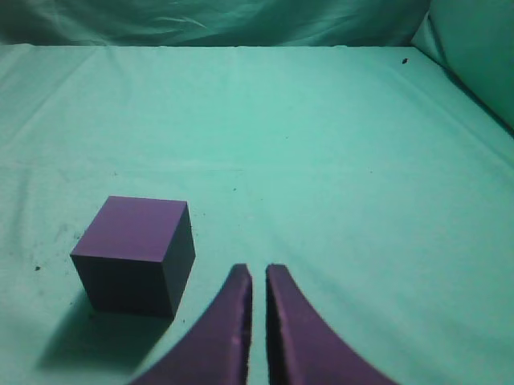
**Question:** is the cube block located at (135, 255) over 7.4 inches wide
(Y/N)
**Answer:** N

**Question:** What depth does the camera see the cube block located at (135, 255) at? No need to be exact.
**Answer:** 9 inches

**Question:** Looking at this photo, what's the depth of the green cloth located at (337, 160)? No need to be exact.
**Answer:** 15 inches

**Question:** Could you work out the distance between the green cloth located at (337, 160) and the cube block located at (135, 255)? No need to be exact.
**Answer:** 9 inches

